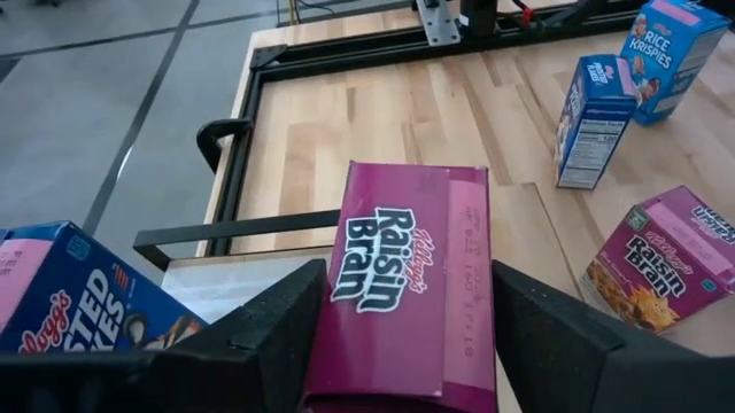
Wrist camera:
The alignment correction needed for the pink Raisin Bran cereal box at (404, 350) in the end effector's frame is 0.3 cm to the left and 0.1 cm down.
